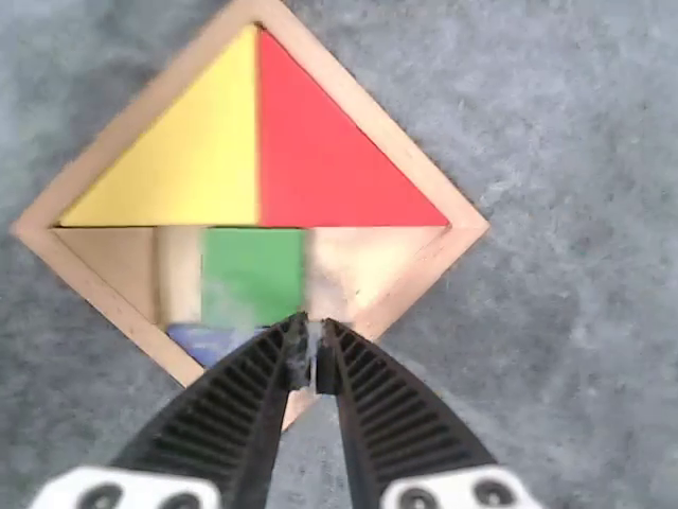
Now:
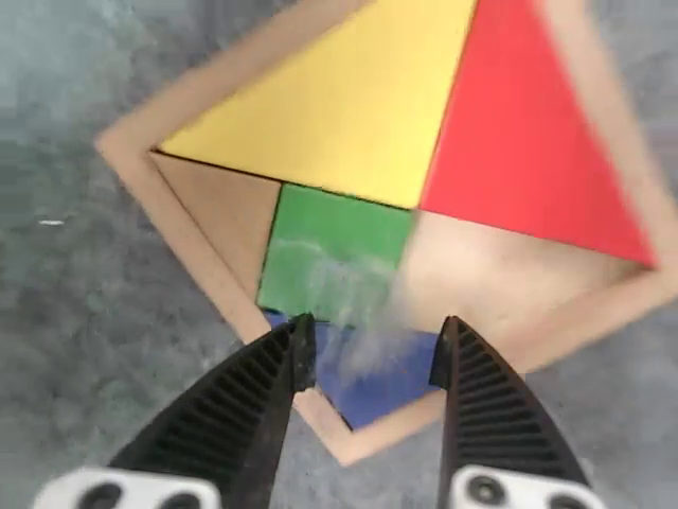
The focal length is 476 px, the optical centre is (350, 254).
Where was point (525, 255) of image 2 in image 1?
[356, 239]
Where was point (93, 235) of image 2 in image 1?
[23, 303]
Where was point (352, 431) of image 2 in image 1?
hidden
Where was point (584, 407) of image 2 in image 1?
[448, 353]
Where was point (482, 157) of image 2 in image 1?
[297, 175]
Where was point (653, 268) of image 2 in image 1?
[454, 227]
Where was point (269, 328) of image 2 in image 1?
[171, 343]
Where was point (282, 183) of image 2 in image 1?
[154, 227]
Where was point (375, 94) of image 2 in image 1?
[207, 149]
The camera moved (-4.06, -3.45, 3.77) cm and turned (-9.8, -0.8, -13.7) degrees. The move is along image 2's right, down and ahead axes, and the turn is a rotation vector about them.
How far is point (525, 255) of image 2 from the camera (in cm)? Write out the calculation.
In image 1: (356, 239)
Lens distortion: small
Corrected for the turn = (356, 239) rotated by (9.8, 0.8, 13.7) degrees = (376, 160)
Disparity in x = 376 - 525 = -149 px
Pixels from centre = 376 - 350 = 26 px
Depth = (focal length * move right - pixels from centre * move ahead) / disparity = (476 * (-4.06) - 26 * 3.77) / (-149) = (-1932.56 - 98.02) / (-149) = -2030.58 / (-149) = 13.6 cm
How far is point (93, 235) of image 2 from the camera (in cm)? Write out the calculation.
In image 1: (23, 303)
Lens distortion: small
Corrected for the turn = (23, 303) rotated by (9.8, 0.8, 13.7) degrees = (37, 144)
Disparity in y = 144 - 235 = -91 px
Pixels from centre = 144 - 254 = -110 px
Depth = (focal length * move down - pixels from centre * move ahead) / disparity = (476 * (-3.45) - (-110) * 3.77) / (-91) = (-1642.2 - (-414.7)) / (-91) = -1227.5 / (-91) = 13.5 cm
